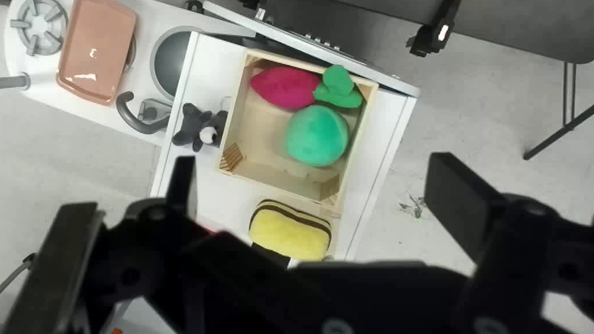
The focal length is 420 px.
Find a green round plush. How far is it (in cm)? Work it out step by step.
Pixel: (316, 136)
Edge pixels: (287, 125), (346, 145)
Apparent span = √((346 − 287)² + (145 − 125)²) = 62 px
Actual span ≈ 6.2 cm
Distance from the camera = focal length × actual span ÷ apparent span = 420 × 6.2 ÷ 62 = 42.0 cm
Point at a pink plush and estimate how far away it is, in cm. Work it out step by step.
Pixel: (285, 84)
Edge pixels: (278, 106), (289, 67)
Apparent span = √((289 − 278)² + (106 − 67)²) = 41 px
Actual span ≈ 4.1 cm
Distance from the camera = focal length × actual span ÷ apparent span = 420 × 4.1 ÷ 41 = 42.0 cm
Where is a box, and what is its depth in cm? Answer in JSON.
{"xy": [257, 159], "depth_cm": 49.8}
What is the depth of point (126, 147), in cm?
150.8
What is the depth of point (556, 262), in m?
0.106
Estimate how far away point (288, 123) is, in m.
0.448
